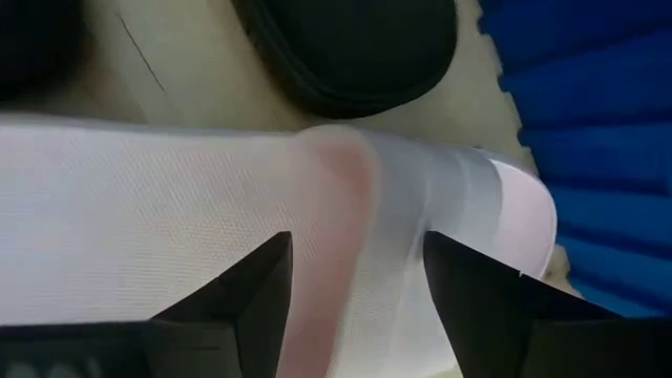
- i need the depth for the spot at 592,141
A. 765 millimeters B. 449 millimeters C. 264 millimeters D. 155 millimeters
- D. 155 millimeters
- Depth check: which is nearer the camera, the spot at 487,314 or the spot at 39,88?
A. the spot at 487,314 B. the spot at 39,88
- A. the spot at 487,314
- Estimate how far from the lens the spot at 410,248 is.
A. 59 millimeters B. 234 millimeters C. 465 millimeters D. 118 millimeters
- D. 118 millimeters
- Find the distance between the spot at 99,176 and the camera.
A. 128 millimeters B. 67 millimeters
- A. 128 millimeters
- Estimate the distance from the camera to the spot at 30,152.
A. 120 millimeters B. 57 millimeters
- A. 120 millimeters
